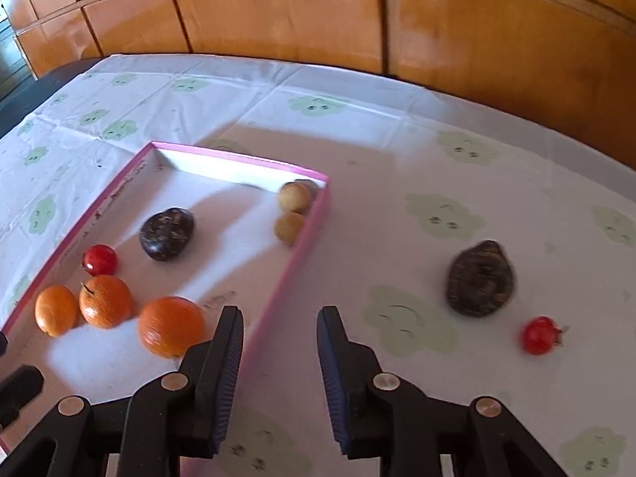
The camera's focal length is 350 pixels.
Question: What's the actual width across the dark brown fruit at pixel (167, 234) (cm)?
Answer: 5

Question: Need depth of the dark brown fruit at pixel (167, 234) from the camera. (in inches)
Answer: 9

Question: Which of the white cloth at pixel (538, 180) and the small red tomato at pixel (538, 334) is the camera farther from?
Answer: white cloth

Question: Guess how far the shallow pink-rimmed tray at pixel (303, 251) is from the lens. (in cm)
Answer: 23

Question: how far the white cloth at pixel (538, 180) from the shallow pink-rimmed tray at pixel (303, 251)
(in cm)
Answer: 24

